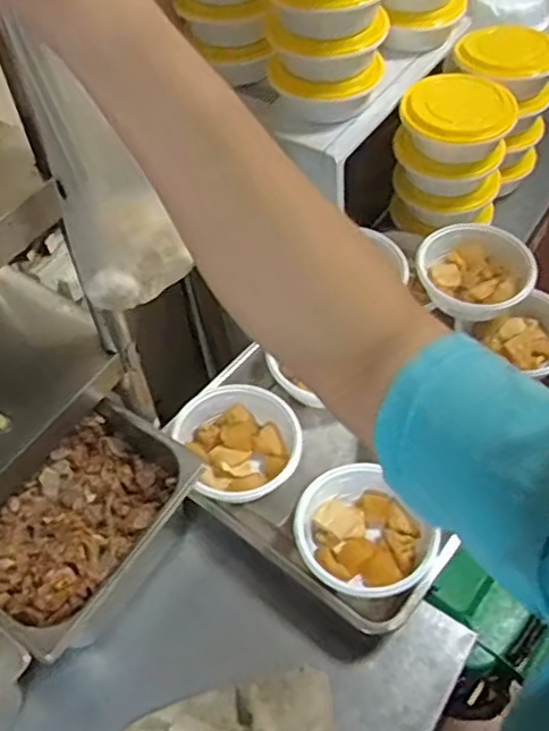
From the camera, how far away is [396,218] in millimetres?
1257

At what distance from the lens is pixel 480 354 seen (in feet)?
1.203

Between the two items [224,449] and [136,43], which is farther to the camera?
[224,449]

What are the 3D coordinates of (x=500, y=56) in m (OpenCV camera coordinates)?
(0.395, -0.541, 1.220)

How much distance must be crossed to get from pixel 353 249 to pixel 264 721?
2.019ft

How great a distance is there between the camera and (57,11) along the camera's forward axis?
21.5 cm

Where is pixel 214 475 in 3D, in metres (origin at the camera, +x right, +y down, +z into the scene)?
(-0.081, 0.150, 0.976)

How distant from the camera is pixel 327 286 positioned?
336 mm

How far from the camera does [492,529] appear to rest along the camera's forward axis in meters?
0.328

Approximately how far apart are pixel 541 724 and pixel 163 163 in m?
0.289

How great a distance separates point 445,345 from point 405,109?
0.859m

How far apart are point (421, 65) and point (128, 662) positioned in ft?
3.401

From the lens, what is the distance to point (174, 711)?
805 mm

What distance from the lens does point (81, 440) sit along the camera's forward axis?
0.900m

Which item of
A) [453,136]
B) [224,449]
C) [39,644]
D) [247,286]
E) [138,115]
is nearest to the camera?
[138,115]

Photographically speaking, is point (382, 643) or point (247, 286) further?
point (382, 643)

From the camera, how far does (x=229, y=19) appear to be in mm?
1054

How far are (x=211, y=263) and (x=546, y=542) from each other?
194 millimetres

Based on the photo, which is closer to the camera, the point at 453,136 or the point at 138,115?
the point at 138,115

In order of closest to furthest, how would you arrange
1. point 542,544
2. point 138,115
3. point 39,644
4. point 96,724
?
point 138,115
point 542,544
point 39,644
point 96,724

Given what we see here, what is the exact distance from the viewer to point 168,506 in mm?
809

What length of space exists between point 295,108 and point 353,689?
31.77 inches

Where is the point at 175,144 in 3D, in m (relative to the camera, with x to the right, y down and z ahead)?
(-0.039, -0.087, 0.276)
